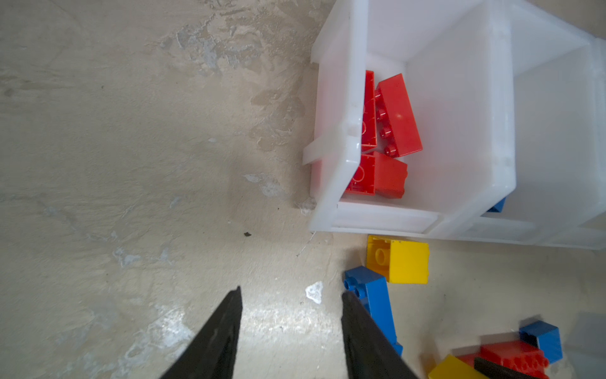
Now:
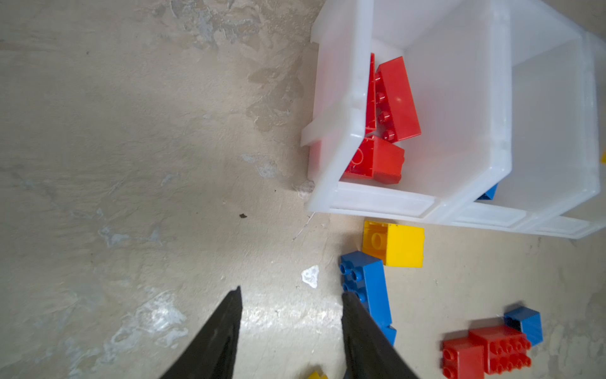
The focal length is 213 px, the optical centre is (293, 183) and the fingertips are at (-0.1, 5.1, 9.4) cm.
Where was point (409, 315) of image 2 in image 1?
[416, 331]
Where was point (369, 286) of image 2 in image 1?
[372, 302]
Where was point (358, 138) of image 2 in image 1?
[353, 163]
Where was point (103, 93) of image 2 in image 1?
[117, 123]
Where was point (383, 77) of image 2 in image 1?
[383, 94]
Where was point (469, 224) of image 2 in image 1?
[476, 238]
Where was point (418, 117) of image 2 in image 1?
[419, 133]
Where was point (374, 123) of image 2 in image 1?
[374, 140]
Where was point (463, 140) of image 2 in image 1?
[465, 156]
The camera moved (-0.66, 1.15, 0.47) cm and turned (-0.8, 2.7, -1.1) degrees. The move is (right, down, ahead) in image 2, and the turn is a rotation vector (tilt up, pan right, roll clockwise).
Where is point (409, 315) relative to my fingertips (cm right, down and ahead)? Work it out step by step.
Match in image 1: (416, 331)
Lens distortion: small, but non-square pixels can throw off triangulation
Depth: about 21.1 cm
Right of the camera: about 11.6 cm
Down from the camera: about 12.3 cm
Offset = (right, down, depth) - fingertips = (11.6, 12.3, 21.1) - (-0.1, 5.1, 9.4) = (11.7, 7.2, 11.7) cm
Would the fingertips close on that exact spot? no
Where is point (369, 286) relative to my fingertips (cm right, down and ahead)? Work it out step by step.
Match in image 1: (372, 302)
Lens distortion: small, but non-square pixels can throw off triangulation
Depth: about 16.3 cm
Right of the camera: about 5.9 cm
Down from the camera: about 7.4 cm
Offset = (right, down, depth) - fingertips = (5.9, 7.4, 16.3) - (-0.1, 5.1, 9.4) = (6.0, 2.3, 6.9) cm
Would the fingertips close on that exact spot? no
